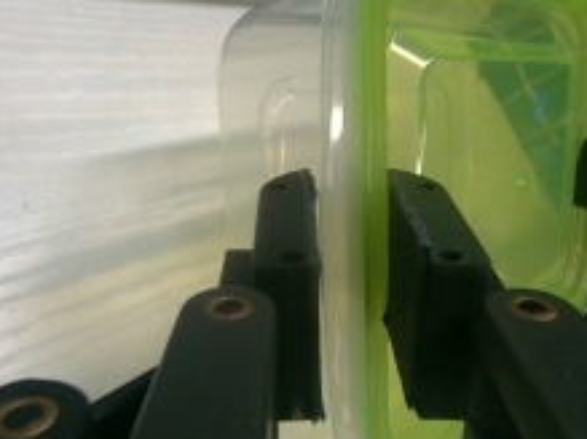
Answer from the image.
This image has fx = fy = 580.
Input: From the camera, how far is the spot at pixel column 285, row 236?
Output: 9cm
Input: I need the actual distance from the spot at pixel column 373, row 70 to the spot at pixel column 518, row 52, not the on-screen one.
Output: 11cm
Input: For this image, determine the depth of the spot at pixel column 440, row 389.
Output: 9cm
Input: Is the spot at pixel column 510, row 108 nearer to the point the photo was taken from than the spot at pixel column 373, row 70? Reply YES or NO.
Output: NO
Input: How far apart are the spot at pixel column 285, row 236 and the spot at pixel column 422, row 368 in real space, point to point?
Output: 3cm
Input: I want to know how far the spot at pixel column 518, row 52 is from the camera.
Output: 19cm
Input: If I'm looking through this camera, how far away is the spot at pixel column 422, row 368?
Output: 9cm
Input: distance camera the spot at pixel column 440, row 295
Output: 8cm
